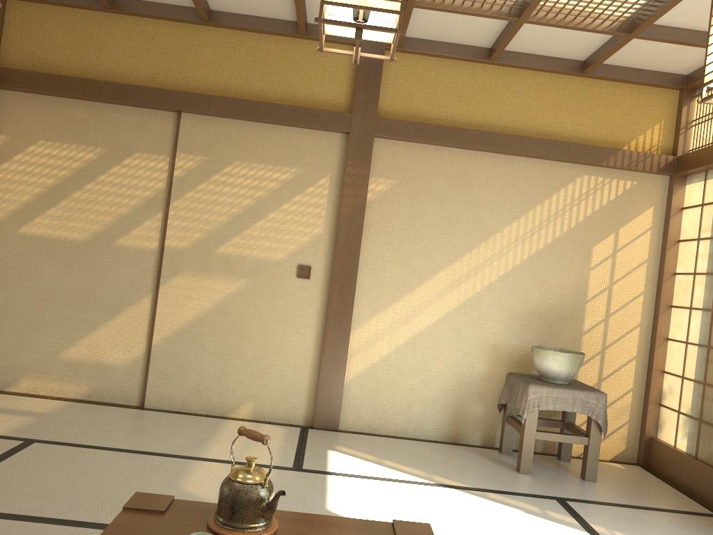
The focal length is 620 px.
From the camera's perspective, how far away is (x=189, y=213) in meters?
4.64

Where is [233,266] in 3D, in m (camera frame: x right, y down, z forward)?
(-0.93, -0.01, 4.65)

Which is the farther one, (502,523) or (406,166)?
(406,166)

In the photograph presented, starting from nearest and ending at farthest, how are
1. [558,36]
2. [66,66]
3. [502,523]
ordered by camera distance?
[502,523] → [558,36] → [66,66]

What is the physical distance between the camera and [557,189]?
475cm

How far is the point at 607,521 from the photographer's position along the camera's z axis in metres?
3.36

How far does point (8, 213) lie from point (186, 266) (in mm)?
1388

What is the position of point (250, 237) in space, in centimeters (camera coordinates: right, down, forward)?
(-80, -22, 466)

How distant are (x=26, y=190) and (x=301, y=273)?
7.02ft

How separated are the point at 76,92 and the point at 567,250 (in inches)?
152

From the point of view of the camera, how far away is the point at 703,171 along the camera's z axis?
4.49 m

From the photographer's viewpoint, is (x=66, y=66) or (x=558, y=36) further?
(x=66, y=66)

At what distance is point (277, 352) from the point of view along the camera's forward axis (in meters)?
4.66

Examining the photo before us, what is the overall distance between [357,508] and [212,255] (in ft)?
7.53

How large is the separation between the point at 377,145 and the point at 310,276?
1.12 m

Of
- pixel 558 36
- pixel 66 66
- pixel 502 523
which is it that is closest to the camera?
pixel 502 523

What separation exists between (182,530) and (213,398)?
2.85m

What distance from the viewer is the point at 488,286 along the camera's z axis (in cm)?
472

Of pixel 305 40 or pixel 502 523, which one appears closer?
pixel 502 523

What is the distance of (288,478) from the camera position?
11.2 ft

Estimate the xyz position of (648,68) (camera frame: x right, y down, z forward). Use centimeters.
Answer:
(222, -151, 469)

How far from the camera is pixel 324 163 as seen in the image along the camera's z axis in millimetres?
4682

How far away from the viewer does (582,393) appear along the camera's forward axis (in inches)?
160
